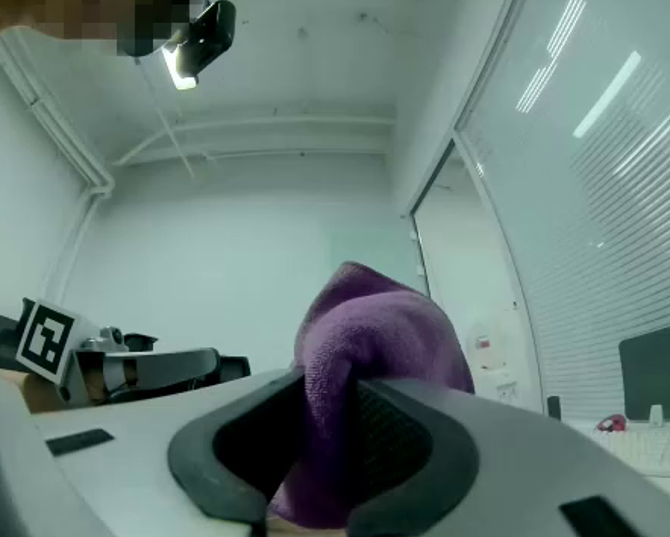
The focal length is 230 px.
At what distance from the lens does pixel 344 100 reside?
2.15 meters

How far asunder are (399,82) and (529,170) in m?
1.95

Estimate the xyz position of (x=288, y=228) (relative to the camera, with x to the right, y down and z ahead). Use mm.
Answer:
(-458, -397, 2210)

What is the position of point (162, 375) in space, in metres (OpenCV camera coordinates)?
(-0.148, 0.095, 0.161)

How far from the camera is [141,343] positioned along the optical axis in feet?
3.70

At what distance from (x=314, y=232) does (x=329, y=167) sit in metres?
0.93

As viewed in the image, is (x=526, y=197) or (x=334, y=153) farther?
(x=334, y=153)

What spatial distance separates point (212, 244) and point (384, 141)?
7.262 ft

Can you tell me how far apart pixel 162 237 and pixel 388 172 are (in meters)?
2.68

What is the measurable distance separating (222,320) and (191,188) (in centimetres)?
161.2

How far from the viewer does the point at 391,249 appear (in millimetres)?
1991

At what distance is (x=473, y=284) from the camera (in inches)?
86.61

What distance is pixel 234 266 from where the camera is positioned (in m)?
2.03

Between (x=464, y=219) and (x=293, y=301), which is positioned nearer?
(x=293, y=301)

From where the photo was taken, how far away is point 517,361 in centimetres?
173.8

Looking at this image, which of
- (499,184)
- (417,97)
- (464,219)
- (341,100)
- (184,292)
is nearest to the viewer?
(499,184)

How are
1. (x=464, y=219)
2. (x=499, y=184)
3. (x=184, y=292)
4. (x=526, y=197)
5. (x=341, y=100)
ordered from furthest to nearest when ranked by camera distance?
(x=464, y=219)
(x=341, y=100)
(x=184, y=292)
(x=499, y=184)
(x=526, y=197)

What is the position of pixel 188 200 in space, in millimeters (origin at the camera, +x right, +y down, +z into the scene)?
(-1654, -748, 2240)

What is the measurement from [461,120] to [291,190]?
1763 millimetres

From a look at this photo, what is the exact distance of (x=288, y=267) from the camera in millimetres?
2064

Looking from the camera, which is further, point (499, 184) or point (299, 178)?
point (299, 178)

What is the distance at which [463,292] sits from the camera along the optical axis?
2.16 meters

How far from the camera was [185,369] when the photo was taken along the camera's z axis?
0.583 ft
